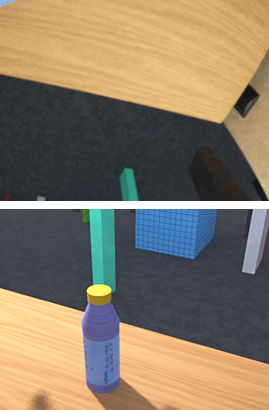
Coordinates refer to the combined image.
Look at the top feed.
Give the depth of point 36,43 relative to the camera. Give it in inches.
10
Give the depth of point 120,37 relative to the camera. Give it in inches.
11
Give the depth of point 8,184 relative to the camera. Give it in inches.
64
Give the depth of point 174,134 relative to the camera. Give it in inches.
61
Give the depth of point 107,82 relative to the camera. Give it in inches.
13
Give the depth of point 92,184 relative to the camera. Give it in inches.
70
